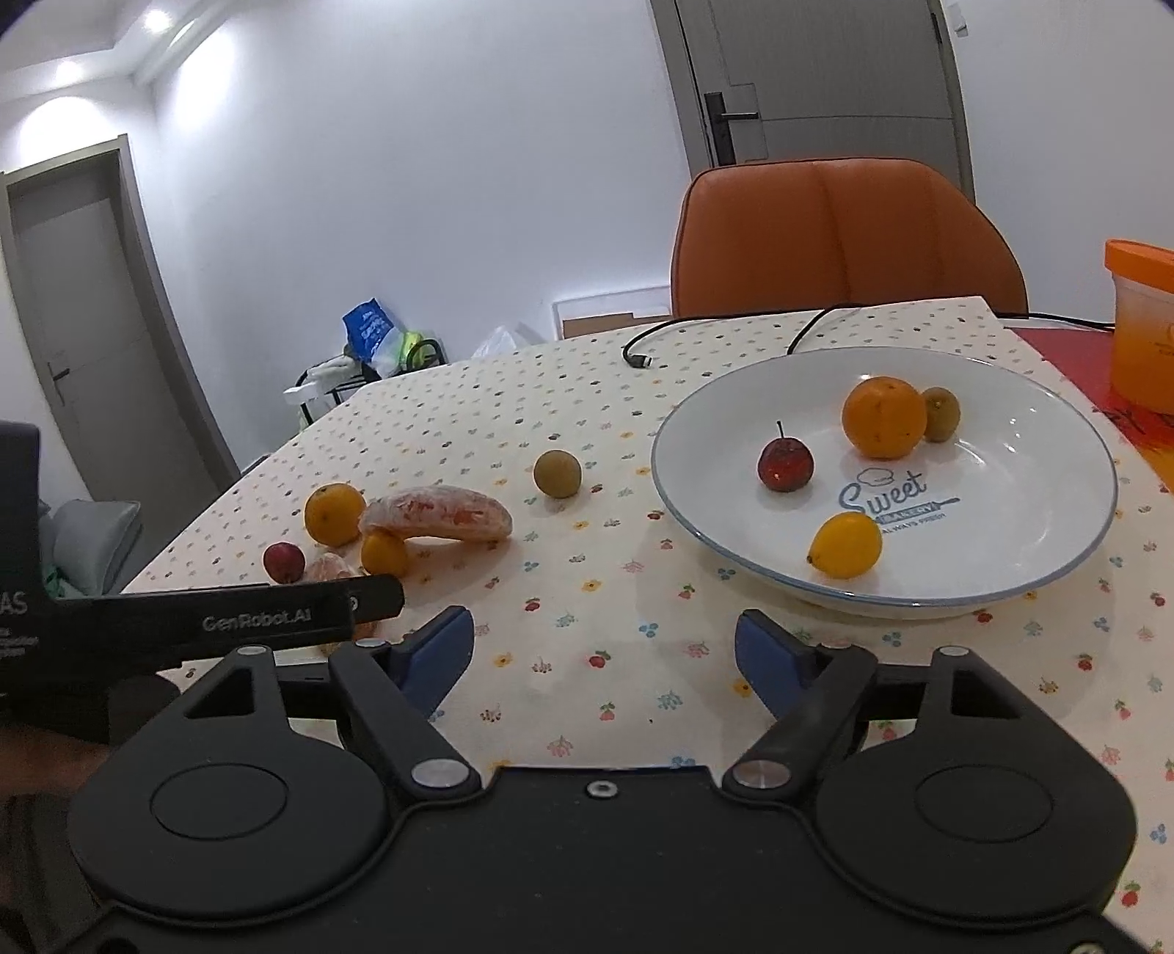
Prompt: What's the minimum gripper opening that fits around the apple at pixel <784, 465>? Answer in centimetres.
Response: About 2.5 cm.

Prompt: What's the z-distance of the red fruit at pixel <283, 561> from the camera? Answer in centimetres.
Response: About 26.9 cm.

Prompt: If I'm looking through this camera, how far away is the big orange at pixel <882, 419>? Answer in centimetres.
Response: About 23.3 cm.

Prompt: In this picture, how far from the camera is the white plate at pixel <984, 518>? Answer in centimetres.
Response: About 19.4 cm.

